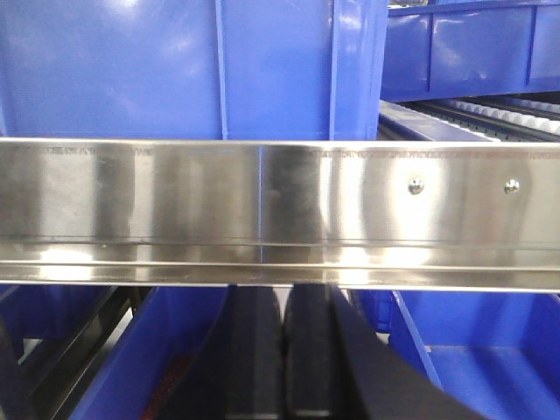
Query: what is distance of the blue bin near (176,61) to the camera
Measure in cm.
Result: The camera is 27.1 centimeters from the blue bin near (176,61).
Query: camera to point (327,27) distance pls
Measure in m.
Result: It's 0.268 meters away.
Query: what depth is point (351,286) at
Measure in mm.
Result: Somewhere near 286 millimeters.
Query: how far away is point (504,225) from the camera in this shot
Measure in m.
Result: 0.281 meters from the camera.
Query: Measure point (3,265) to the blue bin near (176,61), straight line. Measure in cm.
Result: It comes to 18.1 centimeters.
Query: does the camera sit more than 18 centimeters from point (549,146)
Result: Yes.
